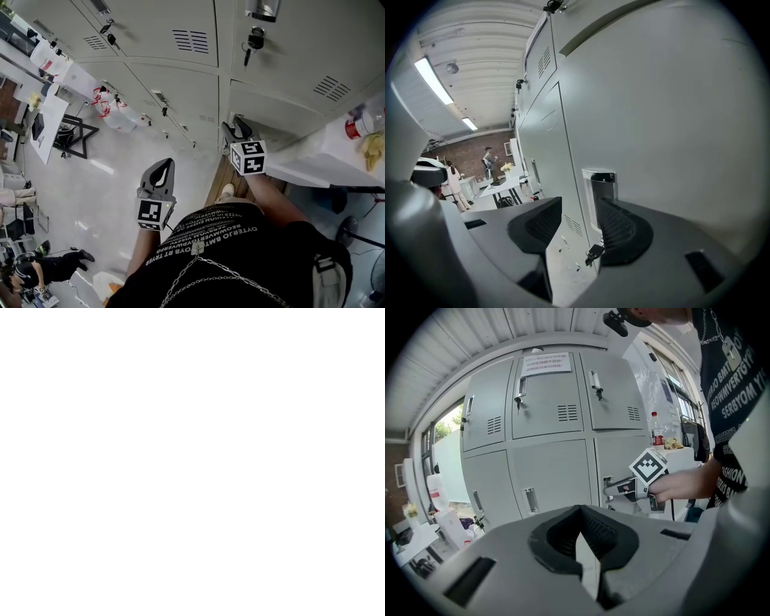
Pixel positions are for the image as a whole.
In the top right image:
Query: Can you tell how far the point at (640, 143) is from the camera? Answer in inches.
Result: 2.7 in
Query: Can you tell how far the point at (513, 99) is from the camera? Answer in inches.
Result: 89.0 in
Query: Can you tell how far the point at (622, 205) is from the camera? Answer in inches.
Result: 3.0 in
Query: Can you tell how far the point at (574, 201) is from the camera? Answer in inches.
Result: 7.1 in
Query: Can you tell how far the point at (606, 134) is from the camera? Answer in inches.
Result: 3.6 in
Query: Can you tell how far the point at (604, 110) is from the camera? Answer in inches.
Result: 3.5 in
